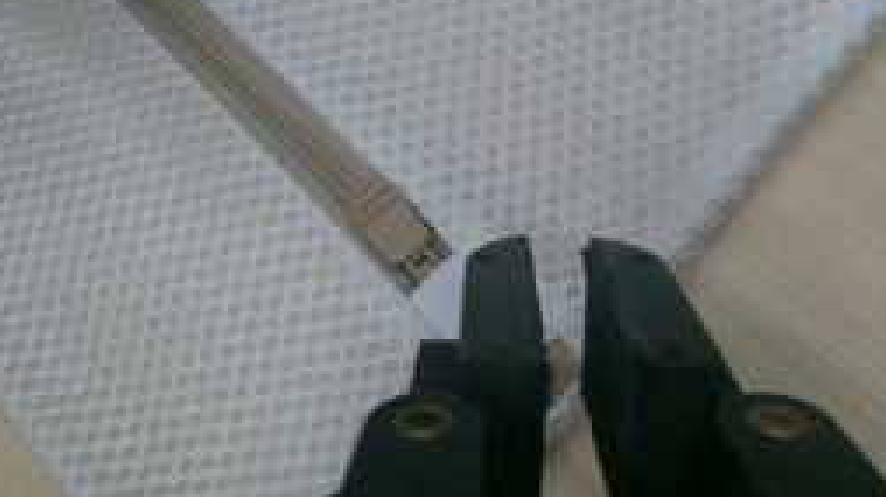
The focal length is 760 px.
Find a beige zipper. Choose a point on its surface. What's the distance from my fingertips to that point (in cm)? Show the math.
Where the fingertips would meet: at (552, 313), depth ≈ 11.2 cm
Beige zipper: at (351, 194), depth ≈ 15.1 cm
Forward = object depth - fingertip depth = 15.1 - 11.2 = 3.9 cm
Right of the fingertips ≈ -3.6 cm
Down from the fingertips ≈ -2.1 cm
Distance = sqrt(forward^2 + right^2 + down^2) = sqrt(3.9^2 + (-3.6)^2 + (-2.1)^2) = 5.7 cm
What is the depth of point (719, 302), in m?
0.14
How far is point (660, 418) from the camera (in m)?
0.07
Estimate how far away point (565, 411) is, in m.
0.14
